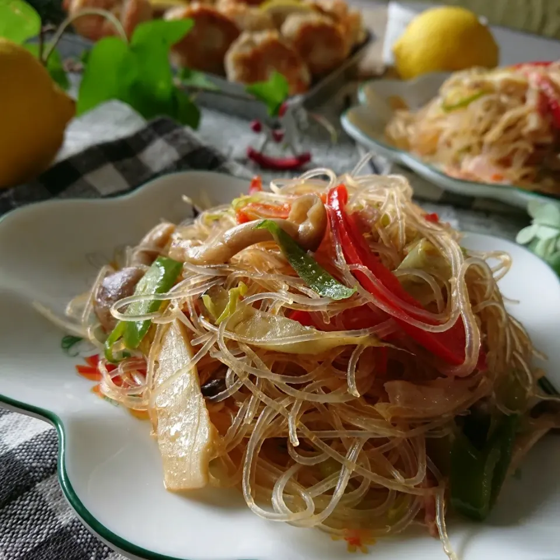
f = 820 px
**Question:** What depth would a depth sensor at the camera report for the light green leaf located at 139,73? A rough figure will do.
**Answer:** About 485 millimeters

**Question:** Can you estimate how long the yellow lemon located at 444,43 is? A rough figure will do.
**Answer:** About 69 millimeters

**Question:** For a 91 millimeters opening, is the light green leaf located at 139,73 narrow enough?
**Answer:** Yes

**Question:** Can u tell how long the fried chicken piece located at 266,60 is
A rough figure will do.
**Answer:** About 54 millimeters

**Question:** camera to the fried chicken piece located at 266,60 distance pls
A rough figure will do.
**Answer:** About 539 millimeters

